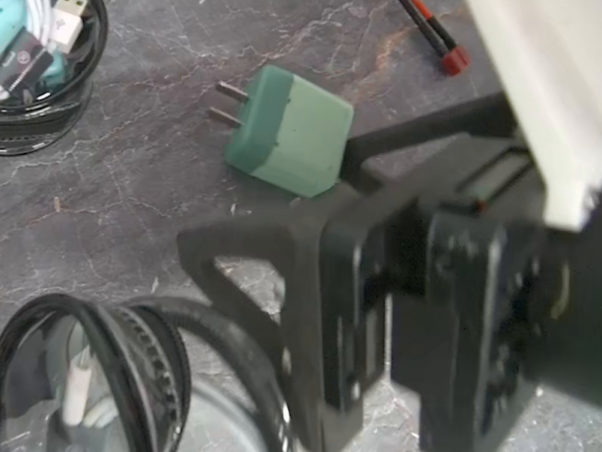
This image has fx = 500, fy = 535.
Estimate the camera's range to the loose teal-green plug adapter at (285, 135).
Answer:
Around 22.7 centimeters.
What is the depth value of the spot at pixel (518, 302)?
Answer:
The spot at pixel (518, 302) sits about 13.6 centimeters away.
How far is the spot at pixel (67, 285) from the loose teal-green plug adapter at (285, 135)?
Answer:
I get 11.2 centimeters.
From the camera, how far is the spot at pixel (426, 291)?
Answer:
It's 12.9 centimeters away.
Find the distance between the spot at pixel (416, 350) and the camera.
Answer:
Close to 13.6 centimeters.
